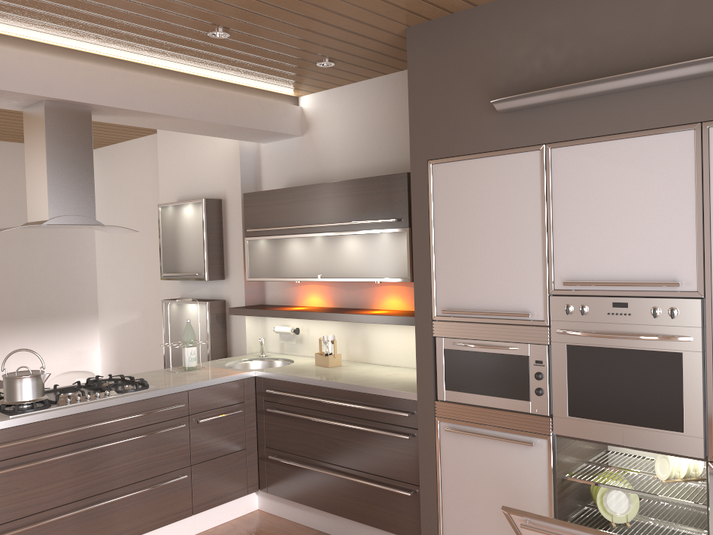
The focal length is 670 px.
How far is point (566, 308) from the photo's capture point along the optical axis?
2.73 meters

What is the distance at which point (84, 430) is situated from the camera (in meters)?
3.32

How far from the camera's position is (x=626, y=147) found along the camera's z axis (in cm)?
258

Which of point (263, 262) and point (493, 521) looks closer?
point (493, 521)

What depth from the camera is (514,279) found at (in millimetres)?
2914

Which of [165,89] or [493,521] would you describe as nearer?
[493,521]

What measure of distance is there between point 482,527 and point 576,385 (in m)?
0.85

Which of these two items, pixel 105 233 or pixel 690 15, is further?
pixel 105 233

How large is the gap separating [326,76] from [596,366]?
94.2 inches

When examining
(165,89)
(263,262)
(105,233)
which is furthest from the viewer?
(105,233)

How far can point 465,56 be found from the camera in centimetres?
302

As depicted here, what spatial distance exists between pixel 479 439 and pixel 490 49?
5.76ft

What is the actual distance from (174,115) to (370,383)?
1879 mm

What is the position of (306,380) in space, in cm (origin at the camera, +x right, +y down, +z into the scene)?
(-29, 65, 385)

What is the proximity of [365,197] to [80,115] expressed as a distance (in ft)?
5.16

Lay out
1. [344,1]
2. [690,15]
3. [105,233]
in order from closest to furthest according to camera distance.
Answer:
[690,15]
[344,1]
[105,233]

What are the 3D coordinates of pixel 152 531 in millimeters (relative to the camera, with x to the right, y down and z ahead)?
(-1130, 1461, 3689)

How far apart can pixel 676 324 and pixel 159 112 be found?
2.84 metres

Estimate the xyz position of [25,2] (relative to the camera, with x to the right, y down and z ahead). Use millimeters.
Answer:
(-1376, -1100, 2780)

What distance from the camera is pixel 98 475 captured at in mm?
3377

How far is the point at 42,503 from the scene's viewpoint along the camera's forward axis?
10.4 ft

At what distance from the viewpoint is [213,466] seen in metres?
3.90

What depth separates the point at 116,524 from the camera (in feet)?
11.3
